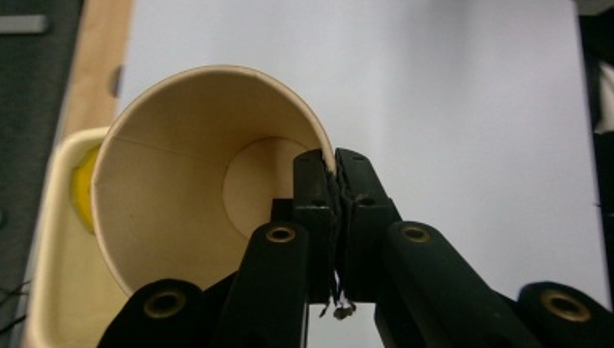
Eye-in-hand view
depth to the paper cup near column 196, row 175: 16 cm
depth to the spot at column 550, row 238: 31 cm
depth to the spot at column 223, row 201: 18 cm
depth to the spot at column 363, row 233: 8 cm
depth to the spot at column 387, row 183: 35 cm
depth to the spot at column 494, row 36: 35 cm
